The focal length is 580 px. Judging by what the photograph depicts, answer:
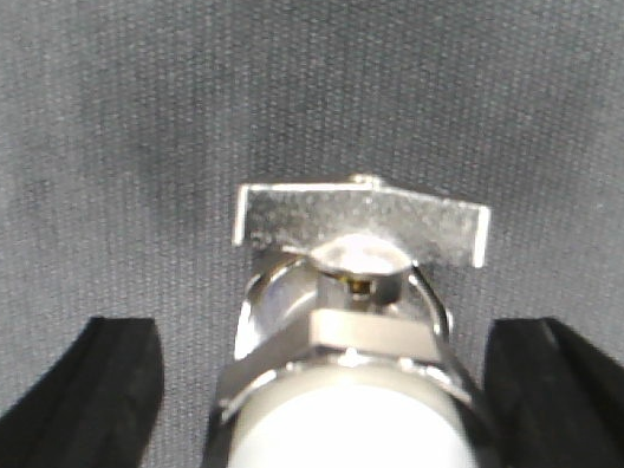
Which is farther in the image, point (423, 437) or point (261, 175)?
point (261, 175)

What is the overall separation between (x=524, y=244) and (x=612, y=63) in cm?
5.5

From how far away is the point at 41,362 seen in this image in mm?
185

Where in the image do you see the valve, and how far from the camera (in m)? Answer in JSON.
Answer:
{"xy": [355, 433], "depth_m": 0.080}

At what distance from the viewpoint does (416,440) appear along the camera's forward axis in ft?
0.27

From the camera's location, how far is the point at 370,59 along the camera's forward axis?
0.507ft

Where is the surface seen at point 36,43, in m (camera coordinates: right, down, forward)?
(-0.071, -0.049, 0.152)

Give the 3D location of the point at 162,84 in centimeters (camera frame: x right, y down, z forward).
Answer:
(-4.0, -4.0, 15.6)

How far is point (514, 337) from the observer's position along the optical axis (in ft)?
0.33

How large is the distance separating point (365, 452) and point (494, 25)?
0.12 meters

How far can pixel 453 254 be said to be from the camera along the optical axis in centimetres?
11.3

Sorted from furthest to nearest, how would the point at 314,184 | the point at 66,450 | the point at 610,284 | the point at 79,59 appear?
the point at 610,284
the point at 79,59
the point at 314,184
the point at 66,450

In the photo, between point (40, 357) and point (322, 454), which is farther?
point (40, 357)

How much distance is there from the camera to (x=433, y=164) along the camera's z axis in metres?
0.17

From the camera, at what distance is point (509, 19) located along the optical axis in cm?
15.1

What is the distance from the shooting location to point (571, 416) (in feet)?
0.27

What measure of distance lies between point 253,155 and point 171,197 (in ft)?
0.09

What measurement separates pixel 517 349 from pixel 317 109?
88 millimetres
